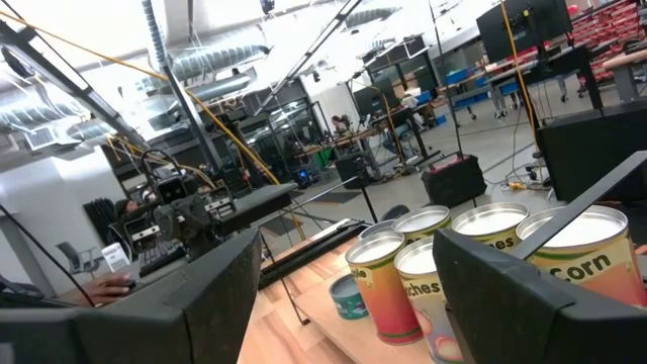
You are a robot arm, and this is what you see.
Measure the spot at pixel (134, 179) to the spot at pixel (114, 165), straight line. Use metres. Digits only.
0.333
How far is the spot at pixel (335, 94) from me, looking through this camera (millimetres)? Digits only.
5284
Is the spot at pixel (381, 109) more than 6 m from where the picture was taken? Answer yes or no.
No.
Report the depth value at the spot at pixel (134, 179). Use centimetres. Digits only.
480.5
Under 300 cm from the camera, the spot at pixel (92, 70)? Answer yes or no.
No.
